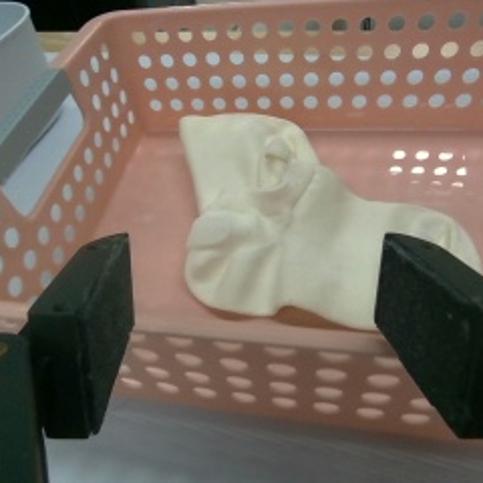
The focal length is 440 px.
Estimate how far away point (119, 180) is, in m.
0.283
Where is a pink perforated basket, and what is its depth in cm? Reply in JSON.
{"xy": [357, 69], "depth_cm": 25.8}
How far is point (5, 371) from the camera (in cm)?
6.1
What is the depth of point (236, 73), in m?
0.275
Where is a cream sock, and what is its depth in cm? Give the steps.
Pixel: (288, 236)
Opposite edges: (200, 208), (472, 241)
Span in pixels = sqrt((472 - 200)^2 + (241 - 208)^2) = 274 px
True span: about 13.5 cm
Distance = focal length * true span / span in pixels = 440 * 13.5 / 274 = 21.7 cm
